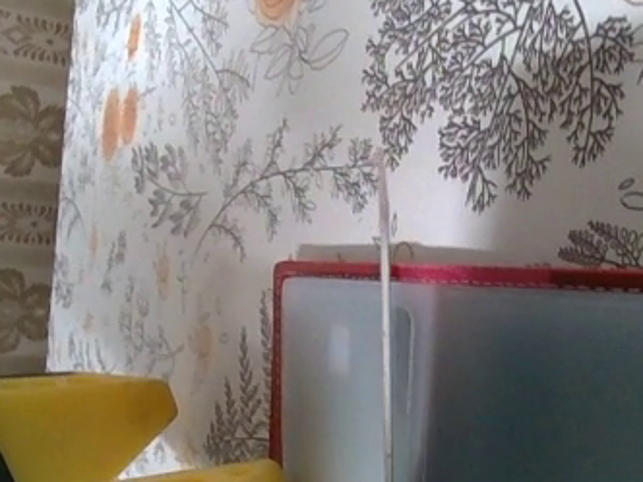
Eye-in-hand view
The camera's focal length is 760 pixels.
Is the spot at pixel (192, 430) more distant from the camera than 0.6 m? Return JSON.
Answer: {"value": false}
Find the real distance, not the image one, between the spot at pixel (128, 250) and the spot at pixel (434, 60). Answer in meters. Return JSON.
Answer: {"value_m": 0.244}
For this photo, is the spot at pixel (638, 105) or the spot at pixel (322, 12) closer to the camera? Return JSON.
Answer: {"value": "spot at pixel (638, 105)"}
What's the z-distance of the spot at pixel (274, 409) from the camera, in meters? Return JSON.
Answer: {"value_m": 0.197}
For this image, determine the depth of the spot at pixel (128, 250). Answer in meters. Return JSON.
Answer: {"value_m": 0.369}
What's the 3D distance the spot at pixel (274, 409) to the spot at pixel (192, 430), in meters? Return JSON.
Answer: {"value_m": 0.088}
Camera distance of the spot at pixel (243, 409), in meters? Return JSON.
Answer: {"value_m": 0.235}
